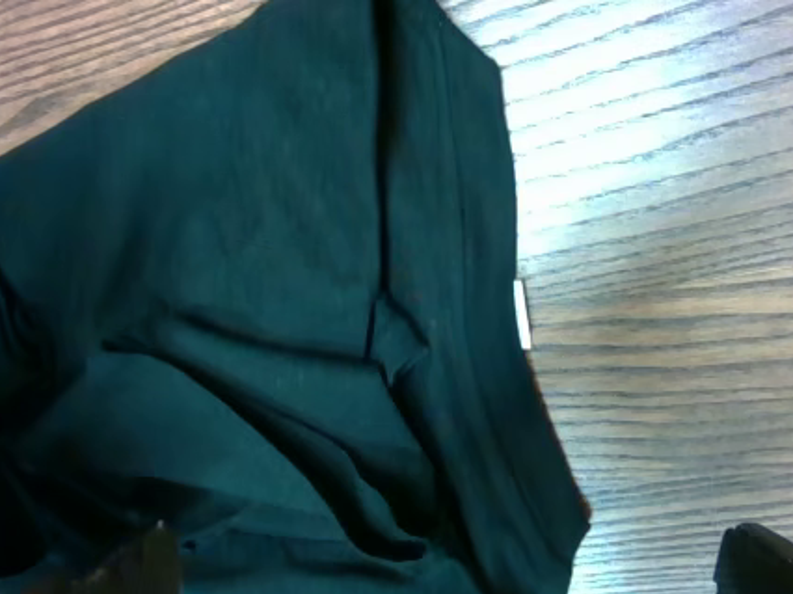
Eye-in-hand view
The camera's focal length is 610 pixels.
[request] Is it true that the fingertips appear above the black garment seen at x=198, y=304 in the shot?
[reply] No.
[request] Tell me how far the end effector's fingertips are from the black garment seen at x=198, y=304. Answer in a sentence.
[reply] The distance separating the black garment from the fingertips is 8 inches.
